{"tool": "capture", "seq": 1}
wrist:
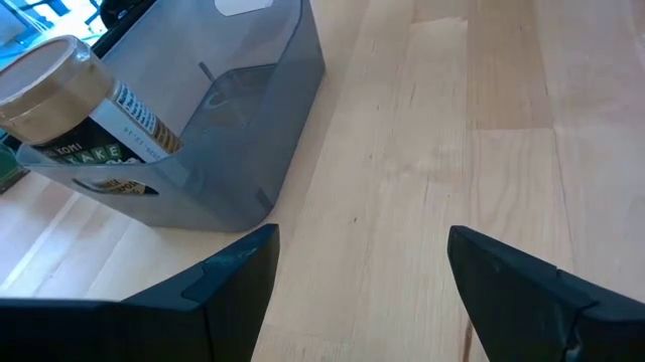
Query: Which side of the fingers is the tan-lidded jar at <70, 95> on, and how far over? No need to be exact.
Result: It comes to 134 mm to the left.
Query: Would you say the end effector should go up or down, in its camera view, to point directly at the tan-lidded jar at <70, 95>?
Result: Head up to aim at the tan-lidded jar at <70, 95>.
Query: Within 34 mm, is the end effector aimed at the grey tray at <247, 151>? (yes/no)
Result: no
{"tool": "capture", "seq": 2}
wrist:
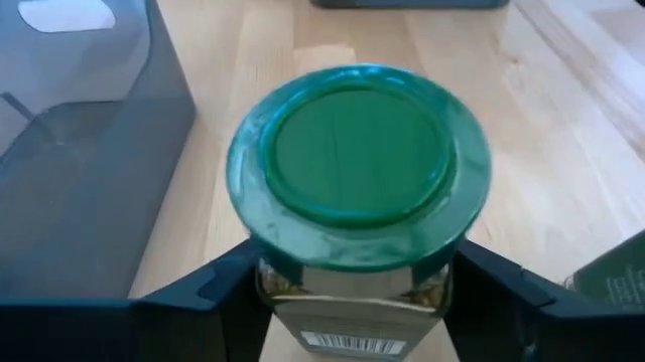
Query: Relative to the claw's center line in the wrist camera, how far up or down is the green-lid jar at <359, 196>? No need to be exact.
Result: I'd say 35 mm up.
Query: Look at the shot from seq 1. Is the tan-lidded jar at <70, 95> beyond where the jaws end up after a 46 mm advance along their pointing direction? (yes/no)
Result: yes
